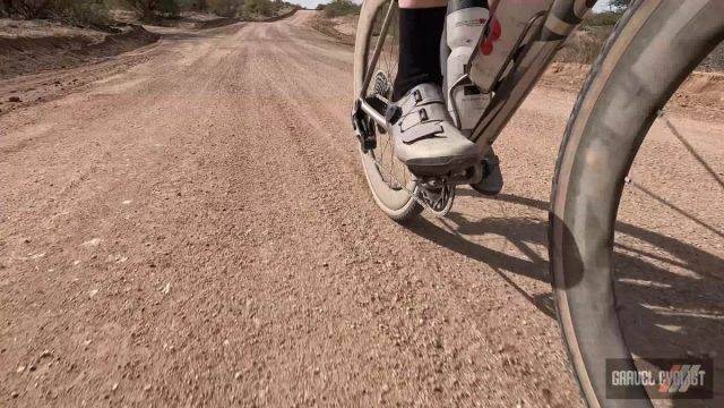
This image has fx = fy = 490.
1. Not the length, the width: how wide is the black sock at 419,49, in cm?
7.6 cm.
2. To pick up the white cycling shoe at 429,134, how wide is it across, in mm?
107 mm.
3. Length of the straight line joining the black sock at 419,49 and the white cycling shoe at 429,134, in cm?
21.2 cm.
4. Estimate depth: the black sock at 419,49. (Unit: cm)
91.3 cm.
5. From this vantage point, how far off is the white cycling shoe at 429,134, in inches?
31.3 in.
